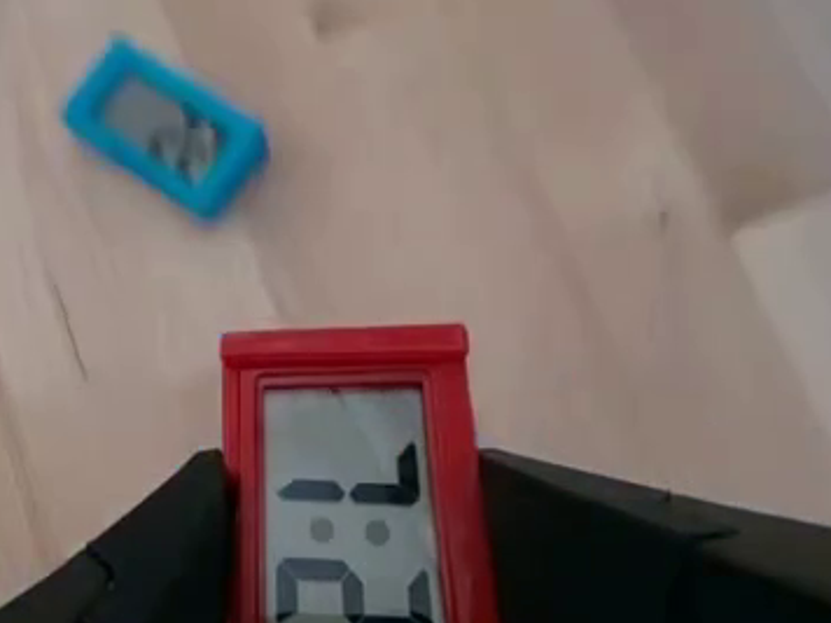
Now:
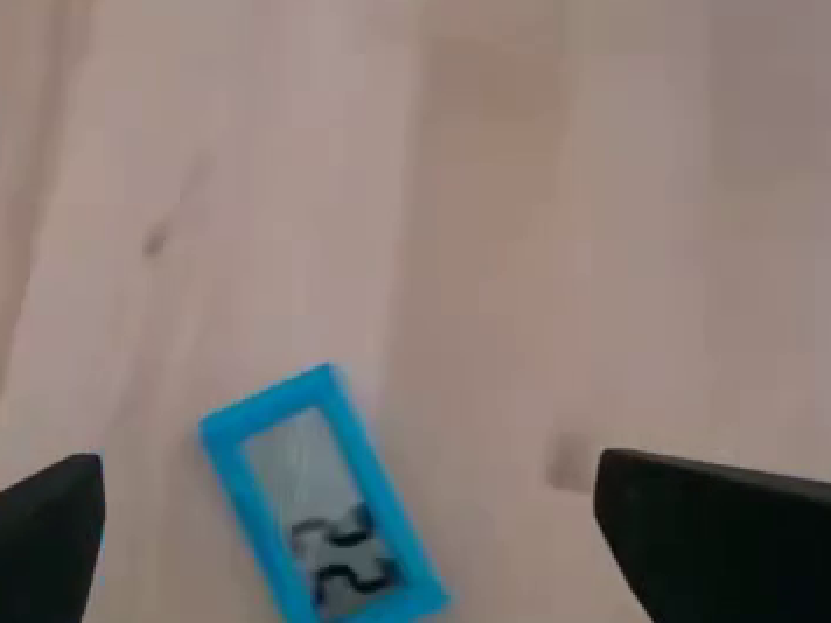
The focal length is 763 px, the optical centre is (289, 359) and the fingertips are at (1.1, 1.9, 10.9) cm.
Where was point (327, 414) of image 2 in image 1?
[142, 75]
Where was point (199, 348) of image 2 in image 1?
[53, 89]
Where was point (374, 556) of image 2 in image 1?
[206, 132]
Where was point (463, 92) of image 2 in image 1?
out of view
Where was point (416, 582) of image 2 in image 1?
[237, 130]
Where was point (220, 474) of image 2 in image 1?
[94, 145]
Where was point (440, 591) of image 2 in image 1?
[256, 124]
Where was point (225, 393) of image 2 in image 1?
[67, 89]
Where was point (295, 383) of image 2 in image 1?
[108, 62]
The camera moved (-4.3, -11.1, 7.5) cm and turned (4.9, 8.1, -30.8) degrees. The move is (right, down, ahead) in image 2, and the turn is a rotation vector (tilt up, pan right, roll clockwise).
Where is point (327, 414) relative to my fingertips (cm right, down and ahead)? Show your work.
In image 1: (142, 75)
Lens distortion: small
Without the rotation = (142, 75) rotated by (-4.9, -8.1, 30.8) degrees = (189, 76)
Shift in y = 76 − 414 = -338 px
Pixels from centre = 76 − 359 = -283 px
Depth = (focal length × move down − pixels from centre × move ahead) / shift = (763 × (-11.1) − (-283) × 7.5) / (-338) = (-8469.3 − (-2122.5)) / (-338) = -6346.8 / (-338) = 18.8 cm
Right of the camera = (x − centre x) × depth / focal length = (327 − 289) × 18.8 / 763 = 0.9 cm
Down from the camera = (y − centre y) × depth / focal length = (414 − 359) × 18.8 / 763 = 1.4 cm
Offset = (right, down, depth) − fingertips = (0.9, 1.4, 18.8) − (1.1, 1.9, 10.9) = (-0.2, -0.5, 7.9) cm
Between the fingers? no
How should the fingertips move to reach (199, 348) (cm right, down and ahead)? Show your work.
In image 1: (53, 89)
Lens distortion: small
Without the rotation = (53, 89) rotated by (-4.9, -8.1, 30.8) degrees = (104, 38)
Shift in y = 38 − 348 = -310 px
Pixels from centre = 38 − 359 = -321 px
Depth = (focal length × move down − pixels from centre × move ahead) / shift = (763 × (-11.1) − (-321) × 7.5) / (-310) = (-8469.3 − (-2407.5)) / (-310) = -6061.8 / (-310) = 19.6 cm
Right of the camera = (x − centre x) × depth / focal length = (199 − 289) × 19.6 / 763 = -2.3 cm
Down from the camera = (y − centre y) × depth / focal length = (348 − 359) × 19.6 / 763 = -0.3 cm
Offset = (right, down, depth) − fingertips = (-2.3, -0.3, 19.6) − (1.1, 1.9, 10.9) = (-3.4, -2.2, 8.7) cm
Between the fingers? no
